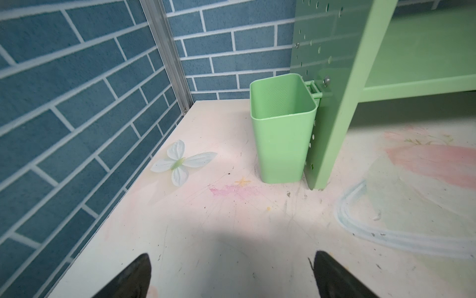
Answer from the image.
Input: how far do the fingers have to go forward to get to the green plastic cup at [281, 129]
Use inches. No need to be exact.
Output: around 4 in
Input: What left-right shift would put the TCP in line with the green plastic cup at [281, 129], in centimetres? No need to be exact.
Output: 5 cm right
